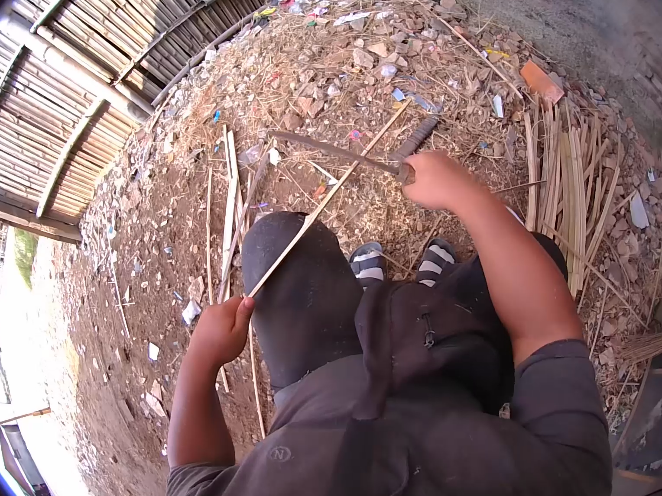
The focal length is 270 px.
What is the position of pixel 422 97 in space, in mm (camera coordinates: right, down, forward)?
(333, -553, 826)

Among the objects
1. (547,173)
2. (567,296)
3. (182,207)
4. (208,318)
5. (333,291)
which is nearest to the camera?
(567,296)

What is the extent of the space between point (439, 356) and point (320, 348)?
21.3 cm

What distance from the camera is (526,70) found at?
63.6 cm

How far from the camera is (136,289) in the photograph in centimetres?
102.2

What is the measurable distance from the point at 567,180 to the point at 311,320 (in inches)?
34.81

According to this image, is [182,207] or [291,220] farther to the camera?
[182,207]

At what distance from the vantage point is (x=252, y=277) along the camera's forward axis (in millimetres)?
418

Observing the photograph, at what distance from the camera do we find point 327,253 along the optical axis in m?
0.43

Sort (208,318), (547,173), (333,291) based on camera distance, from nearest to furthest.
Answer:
(208,318)
(333,291)
(547,173)

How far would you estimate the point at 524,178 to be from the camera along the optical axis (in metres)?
0.71

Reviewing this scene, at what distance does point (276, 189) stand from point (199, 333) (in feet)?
2.21

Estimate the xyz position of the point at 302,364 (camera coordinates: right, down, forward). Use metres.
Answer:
(-0.047, 0.190, 0.405)

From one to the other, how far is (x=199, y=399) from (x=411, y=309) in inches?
12.23

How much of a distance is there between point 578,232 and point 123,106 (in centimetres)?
216.5

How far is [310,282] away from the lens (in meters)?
0.41

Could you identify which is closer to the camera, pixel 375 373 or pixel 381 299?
pixel 375 373

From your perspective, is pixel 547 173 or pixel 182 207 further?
pixel 182 207

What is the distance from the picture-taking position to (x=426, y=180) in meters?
0.36

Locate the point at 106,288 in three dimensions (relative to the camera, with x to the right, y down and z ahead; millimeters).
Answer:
(-1267, 232, 1089)

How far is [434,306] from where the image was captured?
0.981 ft

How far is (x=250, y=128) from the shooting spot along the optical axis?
100.3cm

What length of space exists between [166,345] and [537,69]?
1868 mm
